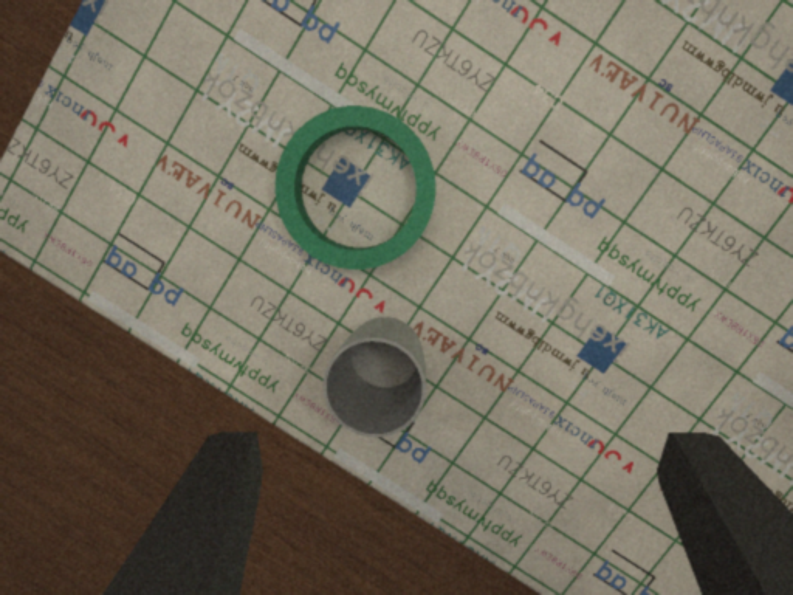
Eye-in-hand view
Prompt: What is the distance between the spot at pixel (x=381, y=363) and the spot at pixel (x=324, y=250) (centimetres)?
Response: around 8.8 cm

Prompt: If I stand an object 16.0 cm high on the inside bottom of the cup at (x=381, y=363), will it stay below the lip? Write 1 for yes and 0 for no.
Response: 0

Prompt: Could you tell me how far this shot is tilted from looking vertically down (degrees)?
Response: around 10°

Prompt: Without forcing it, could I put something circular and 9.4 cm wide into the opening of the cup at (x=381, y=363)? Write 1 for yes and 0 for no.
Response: 0

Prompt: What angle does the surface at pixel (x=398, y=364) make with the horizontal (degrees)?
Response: around 0°

